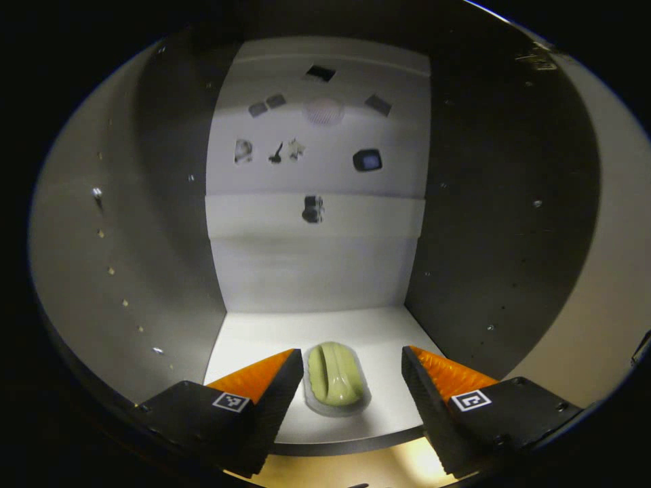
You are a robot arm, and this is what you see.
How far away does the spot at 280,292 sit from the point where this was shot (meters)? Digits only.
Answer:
0.359
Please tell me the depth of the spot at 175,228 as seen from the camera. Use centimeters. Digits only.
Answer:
21.3
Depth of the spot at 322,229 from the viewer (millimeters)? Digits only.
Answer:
328
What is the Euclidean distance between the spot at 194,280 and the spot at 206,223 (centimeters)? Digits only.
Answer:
10.7
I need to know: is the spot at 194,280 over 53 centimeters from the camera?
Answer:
No
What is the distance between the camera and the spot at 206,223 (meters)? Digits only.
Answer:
0.309
